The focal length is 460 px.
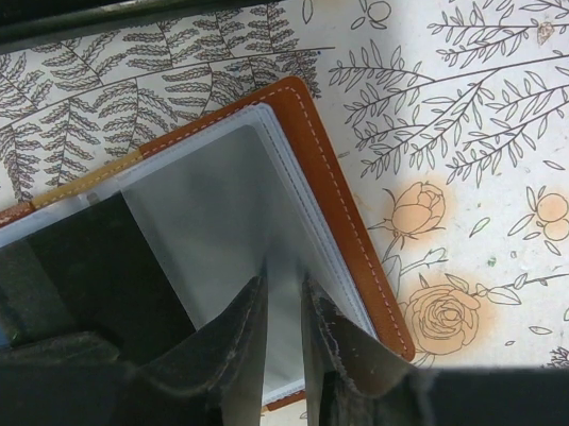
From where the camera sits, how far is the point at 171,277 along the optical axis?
0.152 meters

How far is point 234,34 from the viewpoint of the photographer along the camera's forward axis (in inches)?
5.94

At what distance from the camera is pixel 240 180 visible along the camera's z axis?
147mm

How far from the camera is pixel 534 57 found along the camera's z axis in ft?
0.480

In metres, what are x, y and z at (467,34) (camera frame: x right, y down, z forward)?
(0.058, -0.056, 0.147)

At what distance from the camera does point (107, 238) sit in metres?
0.149

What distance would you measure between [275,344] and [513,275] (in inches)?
3.34

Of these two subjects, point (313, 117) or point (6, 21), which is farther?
point (313, 117)

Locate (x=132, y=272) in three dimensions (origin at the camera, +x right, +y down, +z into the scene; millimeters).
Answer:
(-50, 20, 150)

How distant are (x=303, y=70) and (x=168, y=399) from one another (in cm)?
12.8

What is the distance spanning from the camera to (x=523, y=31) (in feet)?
0.478

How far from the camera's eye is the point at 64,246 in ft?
0.485

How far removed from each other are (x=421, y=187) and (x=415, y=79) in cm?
3.5

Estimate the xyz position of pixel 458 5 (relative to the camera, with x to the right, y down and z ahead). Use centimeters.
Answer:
(5.5, -6.5, 14.6)

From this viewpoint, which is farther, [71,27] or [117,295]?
[117,295]

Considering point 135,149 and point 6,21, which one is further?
point 135,149

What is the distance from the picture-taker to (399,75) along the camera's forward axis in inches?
5.89

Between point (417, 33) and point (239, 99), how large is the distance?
60 mm

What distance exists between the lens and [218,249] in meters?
0.151

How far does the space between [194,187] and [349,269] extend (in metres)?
0.058

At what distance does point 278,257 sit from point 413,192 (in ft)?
0.164
